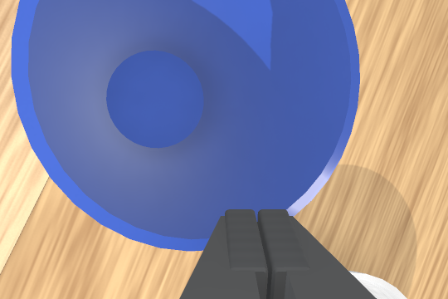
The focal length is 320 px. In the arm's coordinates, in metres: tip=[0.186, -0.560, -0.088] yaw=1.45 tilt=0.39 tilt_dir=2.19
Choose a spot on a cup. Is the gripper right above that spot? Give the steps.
Cup: pixel (185, 106)
Going straight down, the gripper lands at: (245, 232)
Gap right in the image ≈ 0.008 m, after correcting for the viewing angle (in raw pixels, the point is left of the landing spot)
Gap up in the image ≈ 0.035 m
Image right, in the arm's axes = (cos(yaw), sin(yaw)) = (cos(1.45), sin(1.45)) = (0.121, 0.993)
Image up, in the arm's axes = (-sin(yaw), cos(yaw)) = (-0.993, 0.121)
Move = gap right × image right + gap up × image up = 0.008 × (0.121, 0.993) + 0.035 × (-0.993, 0.121) = (-0.034, 0.012) m
New position = tip + move = (0.186, -0.560) + (-0.034, 0.012) = (0.152, -0.548) m
Length of the move = √((-0.034)² + 0.012²) = 0.036 m
Lined up (within 0.02 m)? 0.036 ≥ 0.02, so no
